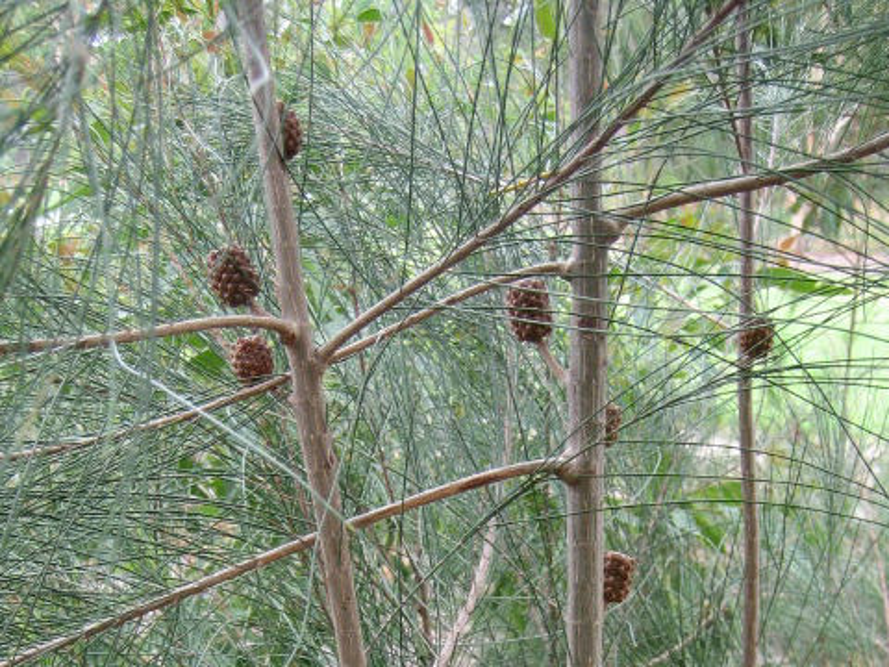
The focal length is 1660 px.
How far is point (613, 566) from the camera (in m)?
0.74
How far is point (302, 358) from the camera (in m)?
0.60
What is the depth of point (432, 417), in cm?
87.8
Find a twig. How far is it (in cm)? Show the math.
Pixel: (443, 306)
Edges: (328, 360), (562, 262)
Apparent span = sqrt((562 - 328)^2 + (360 - 262)^2) = 254 px
Actual span: about 9.5 cm
Distance from the camera = focal length * actual span / apparent span = 1660 * 9.5 / 254 = 62.1 cm
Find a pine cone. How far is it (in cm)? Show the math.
Pixel: (528, 310)
Edges: (526, 278), (534, 341)
Apparent span = sqrt((534 - 526)^2 + (341 - 278)^2) = 64 px
Actual span: about 2.6 cm
Distance from the camera = focal length * actual span / apparent span = 1660 * 2.6 / 64 = 67.4 cm
